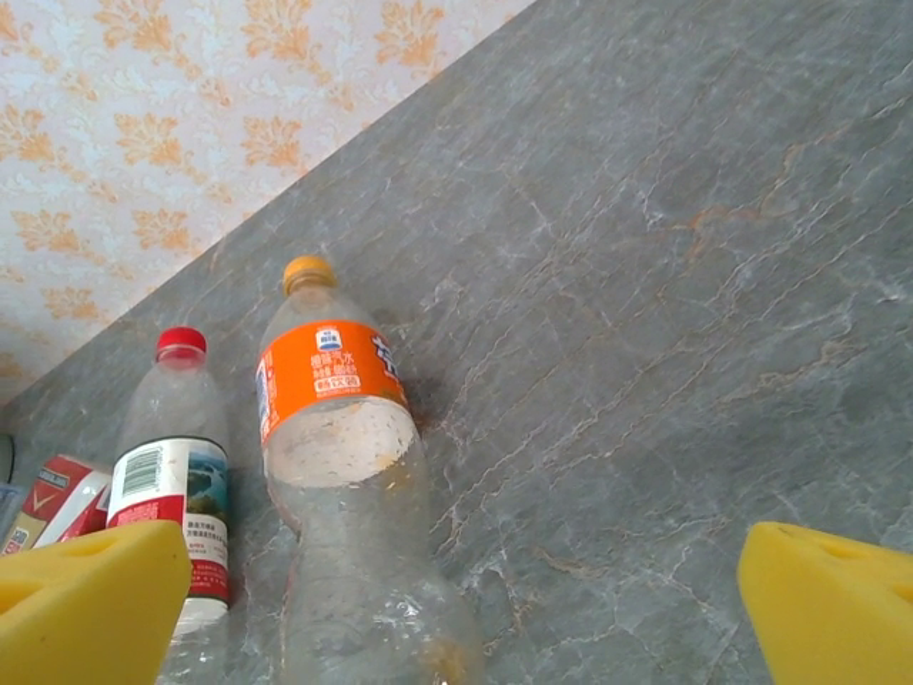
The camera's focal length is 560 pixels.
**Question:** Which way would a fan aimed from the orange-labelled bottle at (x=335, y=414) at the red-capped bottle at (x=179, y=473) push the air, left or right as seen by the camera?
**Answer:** left

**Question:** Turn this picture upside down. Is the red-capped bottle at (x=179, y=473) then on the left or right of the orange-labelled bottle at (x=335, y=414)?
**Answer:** right

